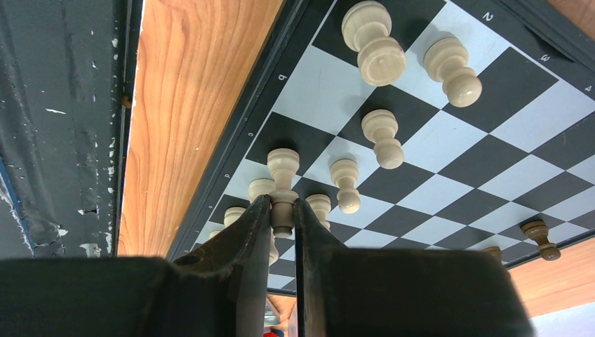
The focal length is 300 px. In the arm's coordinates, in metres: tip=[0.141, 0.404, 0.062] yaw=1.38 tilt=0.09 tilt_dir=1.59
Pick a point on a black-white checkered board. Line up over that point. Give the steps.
Black-white checkered board: at (497, 171)
Where the gripper would land: (279, 165)
Offset right in the image ≈ 0.129 m
Offset up in the image ≈ -0.014 m
Image right, in the arm's axes = (cos(yaw), sin(yaw)) = (cos(1.38), sin(1.38)) = (0.190, 0.982)
Image up, in the arm's axes = (-sin(yaw), cos(yaw)) = (-0.982, 0.190)
Move = offset right · image right + offset up · image up = 0.129 · (0.190, 0.982) + (-0.014) · (-0.982, 0.190) = (0.038, 0.124) m
New position = tip + move = (0.141, 0.404) + (0.038, 0.124) = (0.179, 0.528) m
Length of the move = √(0.038² + 0.124²) = 0.130 m
Lined up to begin with (within 0.02 m)? 0.130 ≥ 0.02, so no
